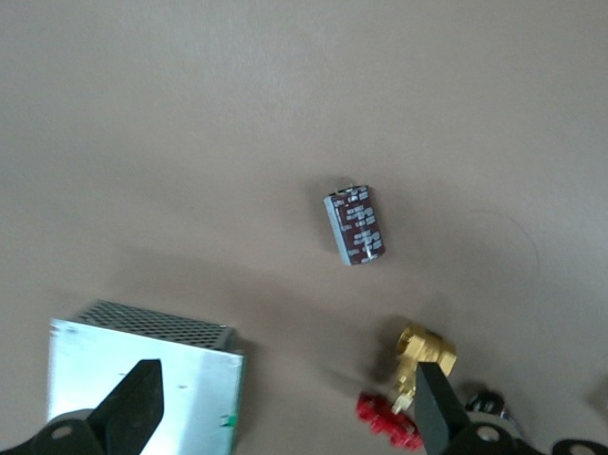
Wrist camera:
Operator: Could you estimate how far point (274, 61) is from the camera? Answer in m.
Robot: Maybe 0.281 m.
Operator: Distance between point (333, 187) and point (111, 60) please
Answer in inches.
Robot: The distance is about 6.8 in.
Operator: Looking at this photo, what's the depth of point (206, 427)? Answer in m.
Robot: Close to 0.292 m.
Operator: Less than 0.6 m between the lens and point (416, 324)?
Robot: yes
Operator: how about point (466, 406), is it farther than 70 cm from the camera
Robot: no
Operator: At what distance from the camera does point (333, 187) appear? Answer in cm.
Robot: Roughly 29.3 cm.
